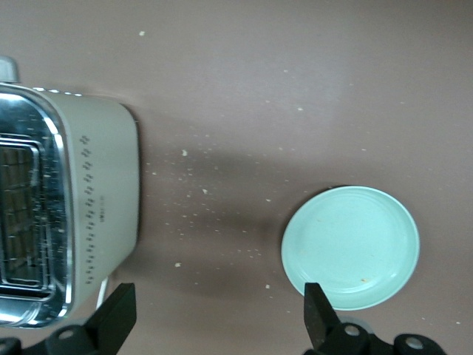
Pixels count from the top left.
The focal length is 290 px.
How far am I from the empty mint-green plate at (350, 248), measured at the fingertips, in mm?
337 mm
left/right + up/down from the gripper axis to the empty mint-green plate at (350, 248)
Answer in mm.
right 184 mm, down 67 mm
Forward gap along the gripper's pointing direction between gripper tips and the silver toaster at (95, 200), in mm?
152 mm
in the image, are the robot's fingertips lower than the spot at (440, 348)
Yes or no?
no
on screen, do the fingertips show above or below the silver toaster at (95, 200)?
below
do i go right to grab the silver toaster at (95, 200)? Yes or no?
no
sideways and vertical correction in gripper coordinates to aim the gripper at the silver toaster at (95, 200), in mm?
left 147 mm, up 27 mm
